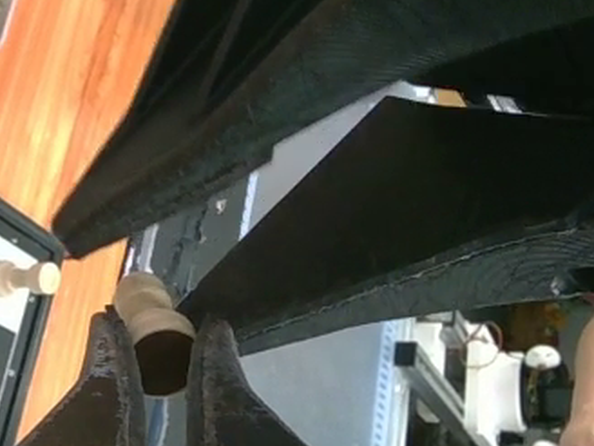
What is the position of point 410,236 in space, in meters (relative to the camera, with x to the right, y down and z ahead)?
(0.019, 0.002, 0.142)

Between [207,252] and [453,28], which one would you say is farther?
[207,252]

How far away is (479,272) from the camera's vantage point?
138 millimetres

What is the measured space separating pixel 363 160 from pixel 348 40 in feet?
0.183

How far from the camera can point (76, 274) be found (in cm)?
41.2

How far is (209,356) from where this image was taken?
117 millimetres

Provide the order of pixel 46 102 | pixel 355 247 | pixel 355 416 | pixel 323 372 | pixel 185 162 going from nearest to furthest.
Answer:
pixel 185 162 → pixel 355 247 → pixel 46 102 → pixel 323 372 → pixel 355 416

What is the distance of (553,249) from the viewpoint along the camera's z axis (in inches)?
5.19

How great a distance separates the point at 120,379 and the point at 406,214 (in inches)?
2.54

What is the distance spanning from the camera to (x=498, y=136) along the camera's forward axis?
145mm

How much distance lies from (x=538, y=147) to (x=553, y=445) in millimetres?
1067

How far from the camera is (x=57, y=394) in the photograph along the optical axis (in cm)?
39.2

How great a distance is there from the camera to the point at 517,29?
10.3cm

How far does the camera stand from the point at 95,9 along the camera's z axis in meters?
0.439

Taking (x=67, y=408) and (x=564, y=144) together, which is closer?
(x=67, y=408)

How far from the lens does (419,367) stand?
929mm

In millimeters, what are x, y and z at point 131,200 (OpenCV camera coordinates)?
(-29, -4, 133)

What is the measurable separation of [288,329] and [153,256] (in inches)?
13.45

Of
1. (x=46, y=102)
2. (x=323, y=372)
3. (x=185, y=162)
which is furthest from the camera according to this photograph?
(x=323, y=372)

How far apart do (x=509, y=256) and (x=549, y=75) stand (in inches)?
1.21

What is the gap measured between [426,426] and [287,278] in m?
0.930

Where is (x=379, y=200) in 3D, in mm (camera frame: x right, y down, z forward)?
(15, -4, 153)

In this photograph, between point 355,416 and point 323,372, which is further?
point 355,416
